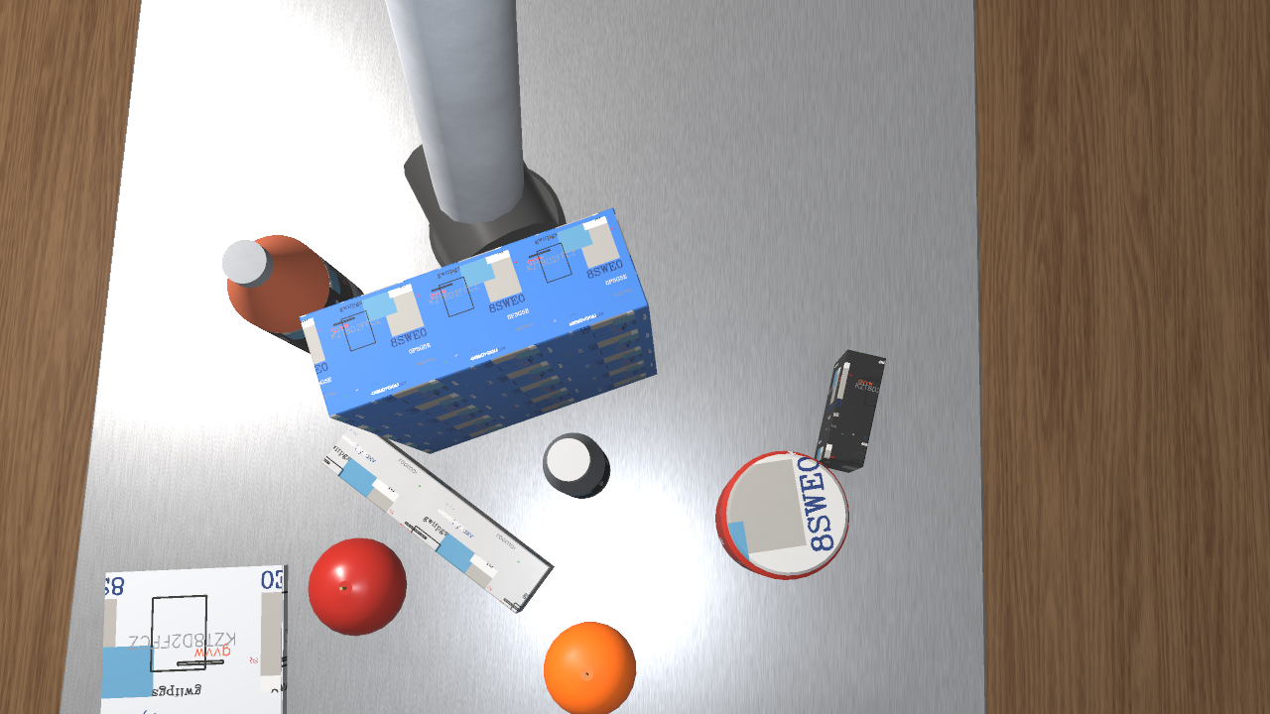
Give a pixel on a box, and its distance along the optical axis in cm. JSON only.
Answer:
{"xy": [440, 517], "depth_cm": 85.8}

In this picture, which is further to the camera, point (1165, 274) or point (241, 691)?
point (1165, 274)

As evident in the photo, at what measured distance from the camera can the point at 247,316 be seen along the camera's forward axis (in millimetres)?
788

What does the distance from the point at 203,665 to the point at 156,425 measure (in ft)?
0.648

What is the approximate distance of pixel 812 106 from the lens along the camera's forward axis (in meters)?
0.939

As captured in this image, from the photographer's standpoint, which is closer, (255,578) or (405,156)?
(255,578)

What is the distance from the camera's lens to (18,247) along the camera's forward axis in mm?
1747

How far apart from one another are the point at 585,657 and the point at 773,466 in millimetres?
203

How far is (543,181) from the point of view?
902 mm

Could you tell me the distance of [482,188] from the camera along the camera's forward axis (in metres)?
0.726

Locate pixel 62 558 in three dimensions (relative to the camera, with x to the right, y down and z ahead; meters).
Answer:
(-0.852, 0.300, 1.664)

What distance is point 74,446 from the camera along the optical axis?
1691mm

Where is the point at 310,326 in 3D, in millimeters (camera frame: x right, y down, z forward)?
(-189, -18, 650)

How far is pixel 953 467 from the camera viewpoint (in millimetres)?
885

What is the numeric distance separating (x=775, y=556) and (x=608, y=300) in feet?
0.716

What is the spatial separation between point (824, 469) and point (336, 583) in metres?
0.365

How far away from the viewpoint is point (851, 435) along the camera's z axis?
821 mm

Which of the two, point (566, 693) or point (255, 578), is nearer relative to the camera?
point (566, 693)
